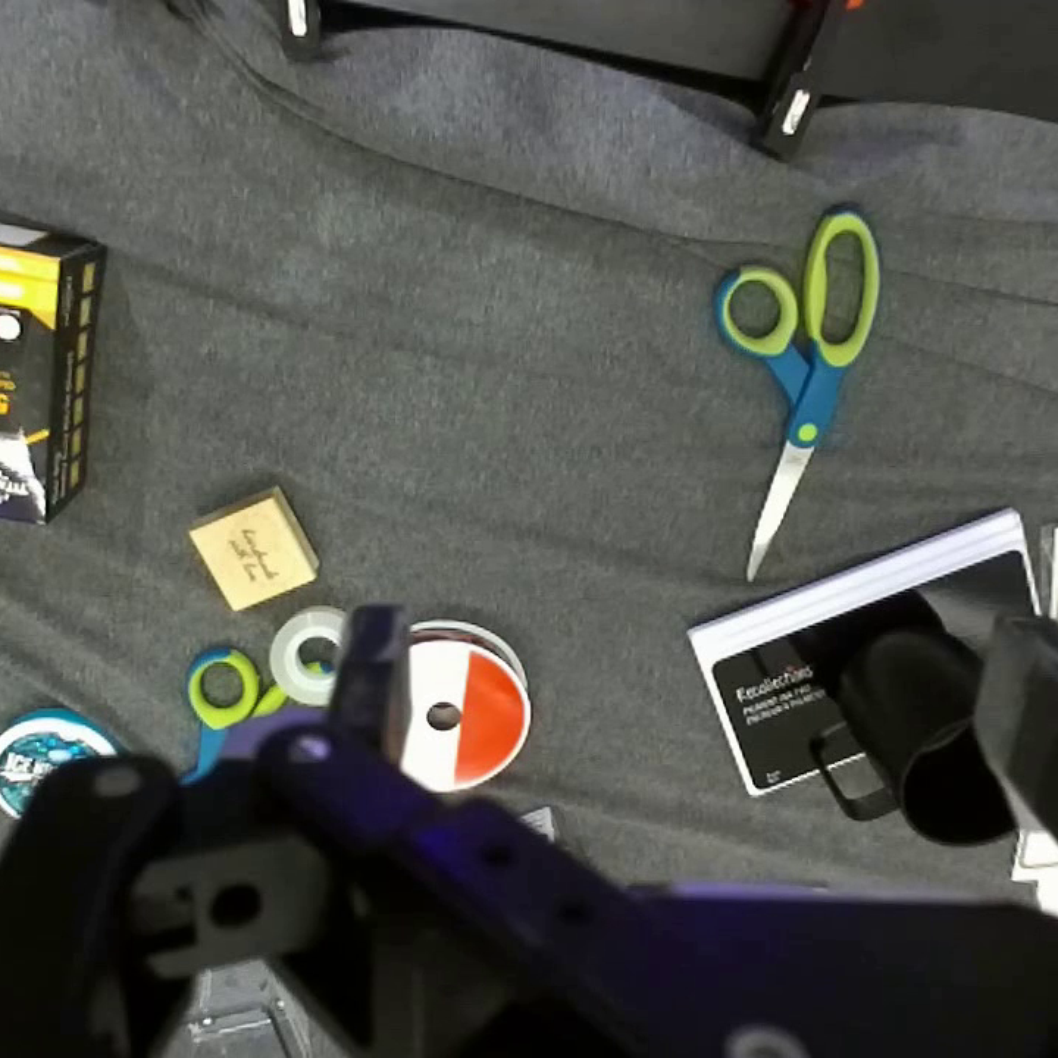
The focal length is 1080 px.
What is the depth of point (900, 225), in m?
0.54
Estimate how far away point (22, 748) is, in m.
0.61
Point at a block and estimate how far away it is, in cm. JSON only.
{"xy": [249, 538], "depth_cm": 56.2}
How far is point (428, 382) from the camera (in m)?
0.56
